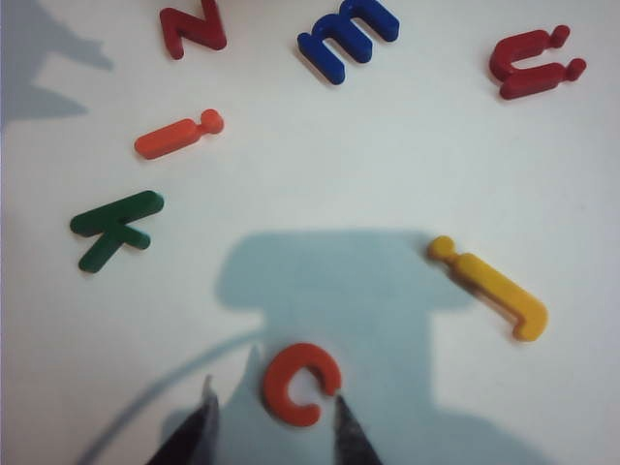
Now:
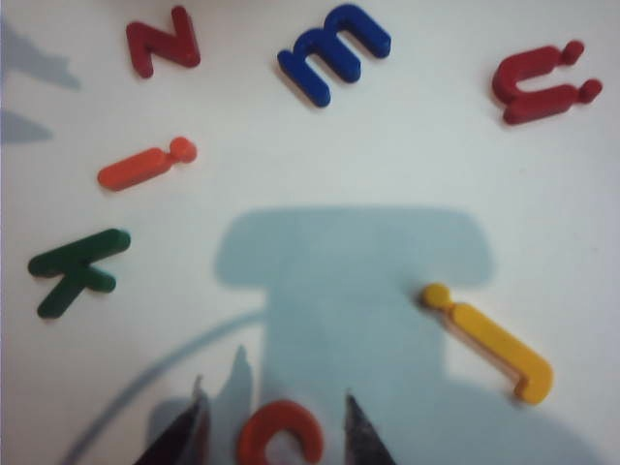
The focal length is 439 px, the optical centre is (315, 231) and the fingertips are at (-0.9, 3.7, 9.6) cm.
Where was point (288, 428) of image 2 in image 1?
[308, 366]
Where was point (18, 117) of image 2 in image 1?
[56, 95]
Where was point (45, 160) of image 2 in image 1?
[82, 132]
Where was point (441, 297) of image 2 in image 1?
[446, 250]
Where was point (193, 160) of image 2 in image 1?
[220, 131]
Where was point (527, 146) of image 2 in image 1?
[521, 118]
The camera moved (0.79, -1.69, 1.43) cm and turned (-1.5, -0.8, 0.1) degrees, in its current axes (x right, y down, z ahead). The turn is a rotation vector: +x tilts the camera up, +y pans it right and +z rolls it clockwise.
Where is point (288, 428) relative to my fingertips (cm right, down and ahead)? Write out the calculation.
Match in image 1: (308, 366)
Lens distortion: small
Without the rotation = (308, 366) rotated by (1.5, 0.8, -0.1) degrees = (314, 354)
Disparity in y = 354 - 428 = -74 px
Pixels from centre = 354 - 231 = 123 px
Depth = (focal length * move down - pixels from centre * move ahead) / disparity = (439 * (-1.69) - 123 * 1.43) / (-74) = (-741.91 - 175.89) / (-74) = -917.8 / (-74) = 12.4 cm
Right of the camera = (x - centre x) * depth / focal length = (288 - 315) * 12.4 / 439 = -0.8 cm
Down from the camera = (y - centre y) * depth / focal length = (428 - 231) * 12.4 / 439 = 5.6 cm
Offset = (right, down, depth) - fingertips = (-0.8, 5.6, 12.4) - (-0.9, 3.7, 9.6) = (0.1, 1.9, 2.8) cm
Between the fingers? no
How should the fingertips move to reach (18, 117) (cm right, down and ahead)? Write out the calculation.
Match in image 1: (56, 95)
Lens distortion: small
Without the rotation = (56, 95) rotated by (1.5, 0.8, -0.1) degrees = (62, 84)
Disparity in x = 62 - 18 = 44 px
Pixels from centre = 62 - 315 = -253 px
Depth = (focal length * move right - pixels from centre * move ahead) / disparity = (439 * 0.79 - (-253) * 1.43) / 44 = (346.81 - (-361.79)) / 44 = 708.6 / 44 = 16.1 cm
Right of the camera = (x - centre x) * depth / focal length = (18 - 315) * 16.1 / 439 = -10.9 cm
Down from the camera = (y - centre y) * depth / focal length = (117 - 231) * 16.1 / 439 = -4.2 cm
Offset = (right, down, depth) - fingertips = (-10.9, -4.2, 16.1) - (-0.9, 3.7, 9.6) = (-10.0, -7.9, 6.5) cm
Between the fingers? no
